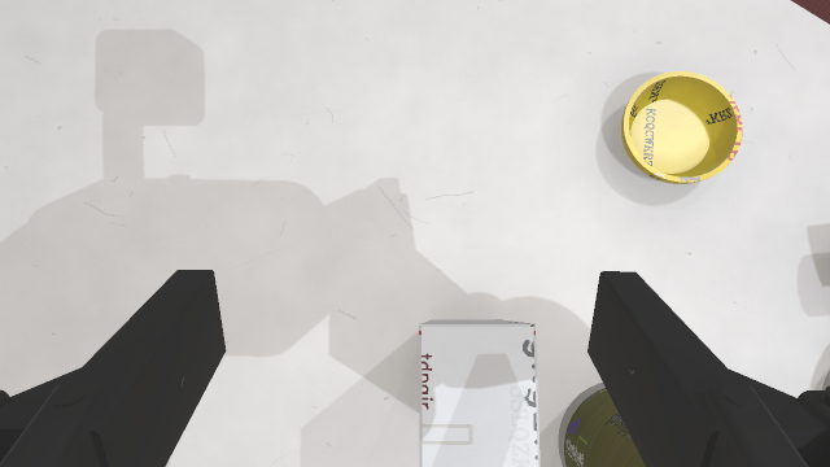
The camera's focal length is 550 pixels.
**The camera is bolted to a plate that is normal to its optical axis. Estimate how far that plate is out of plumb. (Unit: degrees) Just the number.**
81

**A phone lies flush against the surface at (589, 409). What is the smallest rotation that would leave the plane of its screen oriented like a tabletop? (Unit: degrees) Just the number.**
90

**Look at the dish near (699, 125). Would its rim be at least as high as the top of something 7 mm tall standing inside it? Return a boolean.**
true

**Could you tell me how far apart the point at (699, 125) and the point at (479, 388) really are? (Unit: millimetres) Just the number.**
218

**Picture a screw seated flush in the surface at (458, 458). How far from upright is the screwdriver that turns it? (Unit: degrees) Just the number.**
0

